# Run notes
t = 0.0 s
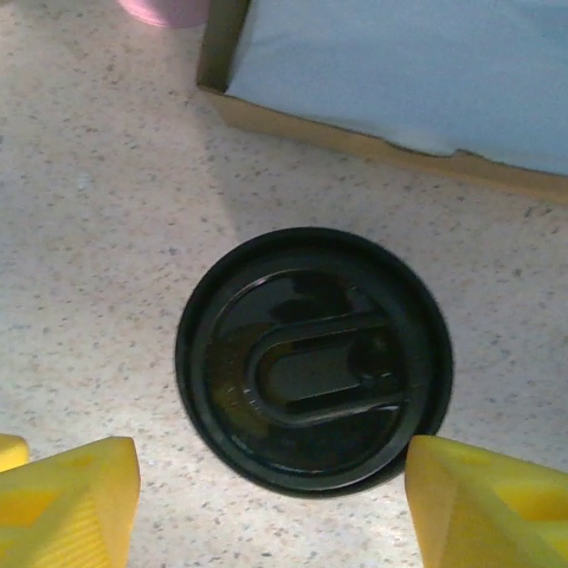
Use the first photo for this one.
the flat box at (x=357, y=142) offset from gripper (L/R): right by 42 mm
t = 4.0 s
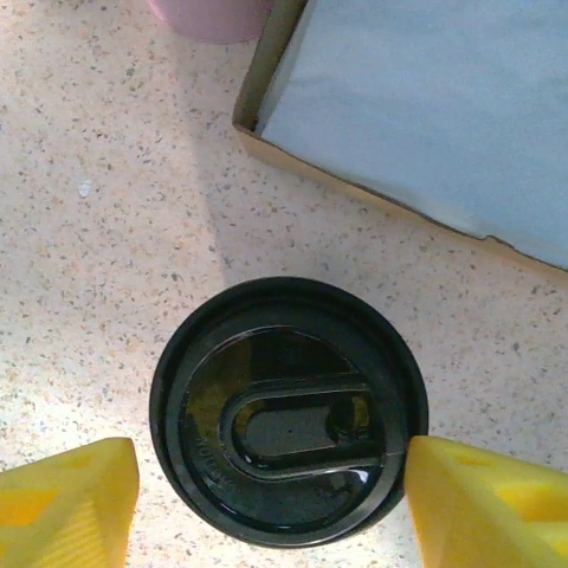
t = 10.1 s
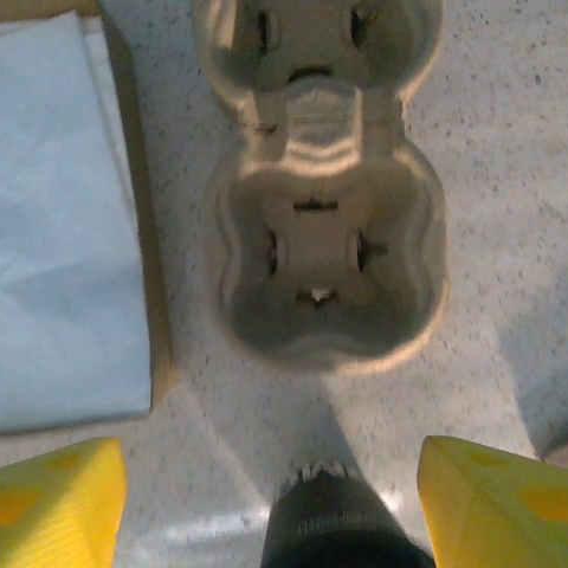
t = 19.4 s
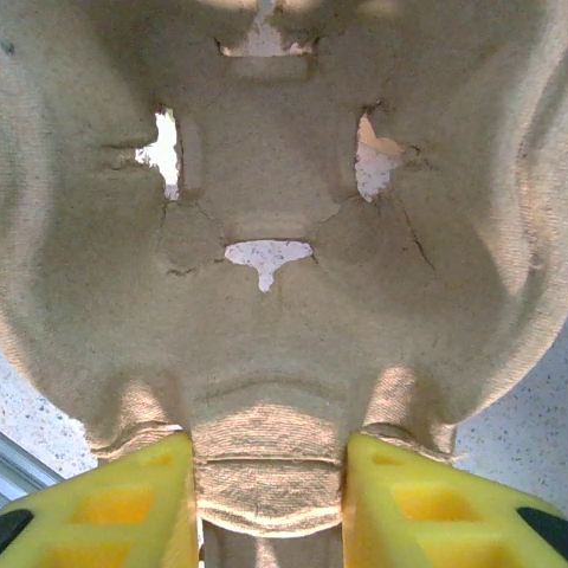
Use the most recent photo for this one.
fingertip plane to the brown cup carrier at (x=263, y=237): 36 mm
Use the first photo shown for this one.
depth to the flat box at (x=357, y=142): 217 mm
